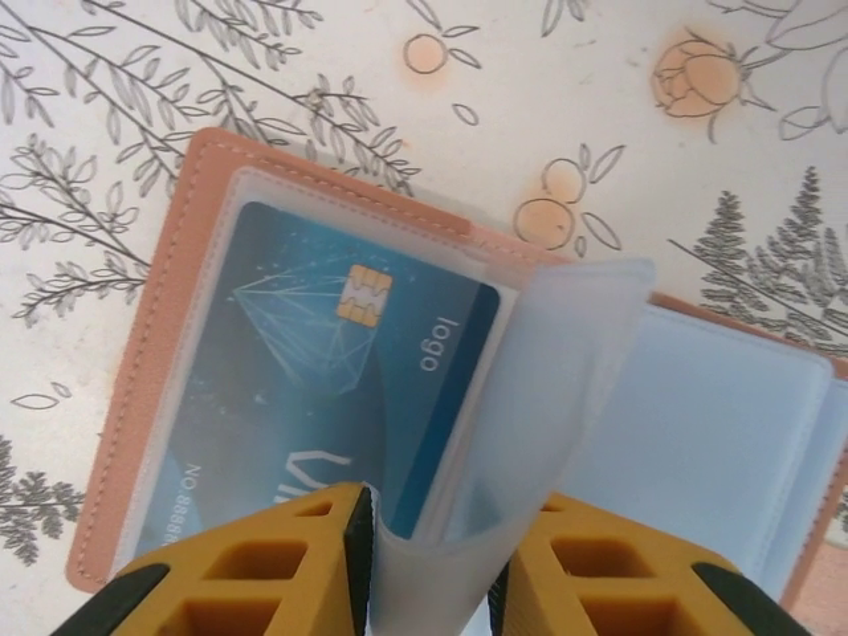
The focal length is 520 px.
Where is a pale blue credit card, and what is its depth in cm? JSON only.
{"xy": [339, 347], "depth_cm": 11.2}
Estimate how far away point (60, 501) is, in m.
0.115
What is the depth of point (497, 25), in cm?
10.8
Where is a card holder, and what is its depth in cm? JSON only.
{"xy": [221, 159], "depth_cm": 10.8}
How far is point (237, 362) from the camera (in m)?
0.112
